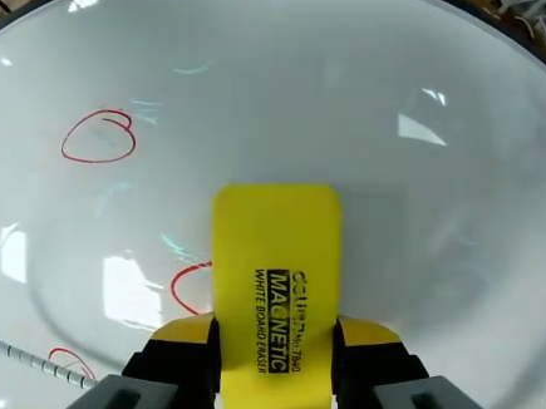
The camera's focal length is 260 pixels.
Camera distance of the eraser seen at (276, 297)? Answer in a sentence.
It's about 0.088 metres away.

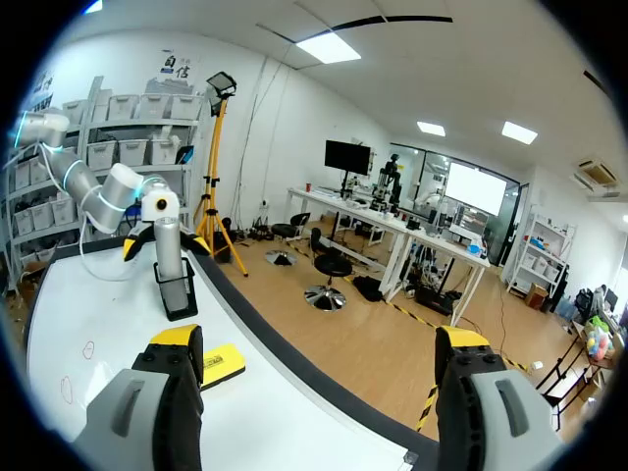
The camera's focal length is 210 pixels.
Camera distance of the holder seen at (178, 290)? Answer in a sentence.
It's about 0.311 metres away.

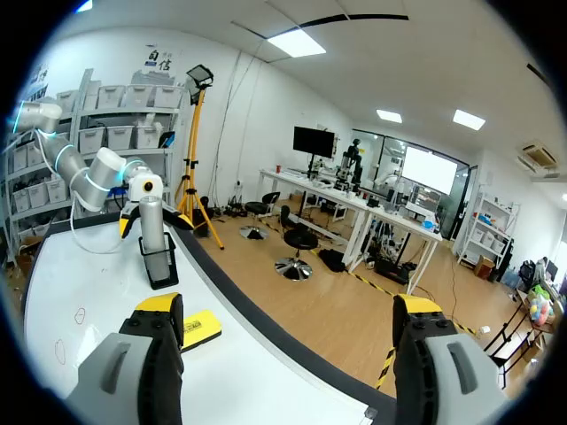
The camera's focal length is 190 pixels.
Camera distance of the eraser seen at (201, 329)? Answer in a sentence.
It's about 0.248 metres away.

